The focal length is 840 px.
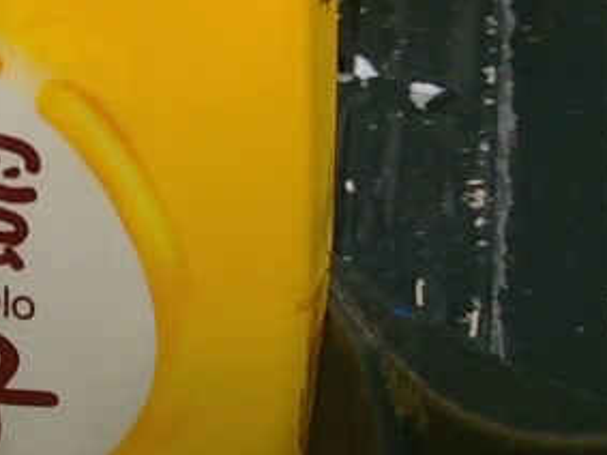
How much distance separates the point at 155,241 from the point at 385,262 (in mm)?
247

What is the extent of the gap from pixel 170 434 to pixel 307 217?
0.088 feet

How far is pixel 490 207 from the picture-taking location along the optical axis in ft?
1.129

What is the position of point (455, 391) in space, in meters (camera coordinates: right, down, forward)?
(0.013, 0.015, 0.082)

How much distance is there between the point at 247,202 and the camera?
84 millimetres

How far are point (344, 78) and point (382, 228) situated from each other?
5.9 cm

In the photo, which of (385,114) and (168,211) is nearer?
(168,211)

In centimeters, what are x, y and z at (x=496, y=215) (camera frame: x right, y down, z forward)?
(7.2, -0.5, 34.3)

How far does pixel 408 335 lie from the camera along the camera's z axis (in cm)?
9.8

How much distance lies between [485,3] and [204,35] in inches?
12.04

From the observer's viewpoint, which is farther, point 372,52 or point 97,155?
point 372,52

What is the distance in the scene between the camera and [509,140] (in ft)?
1.150

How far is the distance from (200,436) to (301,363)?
0.048 ft

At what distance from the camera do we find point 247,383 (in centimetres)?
9.2

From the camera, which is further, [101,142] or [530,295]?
[530,295]

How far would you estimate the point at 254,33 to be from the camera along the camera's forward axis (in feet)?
0.256

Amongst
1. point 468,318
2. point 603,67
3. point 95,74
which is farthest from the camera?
point 603,67

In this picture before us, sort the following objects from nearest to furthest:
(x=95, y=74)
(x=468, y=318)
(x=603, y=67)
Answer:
(x=95, y=74) < (x=468, y=318) < (x=603, y=67)

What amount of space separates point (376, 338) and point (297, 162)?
0.89 inches

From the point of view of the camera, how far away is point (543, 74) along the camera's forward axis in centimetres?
36.2

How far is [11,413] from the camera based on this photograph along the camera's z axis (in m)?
0.087

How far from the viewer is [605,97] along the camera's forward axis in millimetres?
375

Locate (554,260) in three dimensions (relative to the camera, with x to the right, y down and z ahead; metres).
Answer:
(0.094, 0.012, 0.350)
